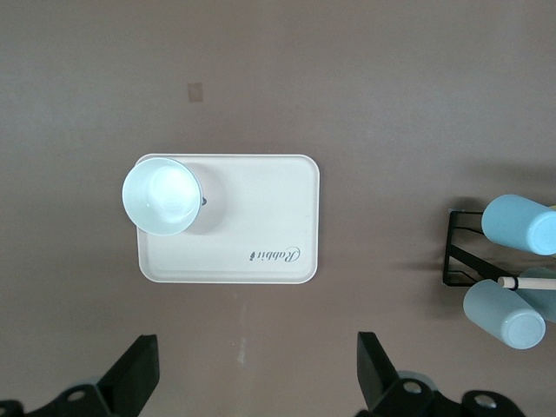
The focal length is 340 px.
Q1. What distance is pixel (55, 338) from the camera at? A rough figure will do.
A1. Its depth is about 24 inches.

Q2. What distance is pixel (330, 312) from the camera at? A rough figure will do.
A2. Its depth is about 24 inches.

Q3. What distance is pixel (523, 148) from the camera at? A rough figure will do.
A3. Its depth is about 22 inches.

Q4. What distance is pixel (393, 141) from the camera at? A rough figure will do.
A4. Its depth is about 22 inches.

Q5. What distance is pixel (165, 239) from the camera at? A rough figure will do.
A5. Its depth is about 23 inches.

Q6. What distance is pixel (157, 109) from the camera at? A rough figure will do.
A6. Its depth is about 22 inches.

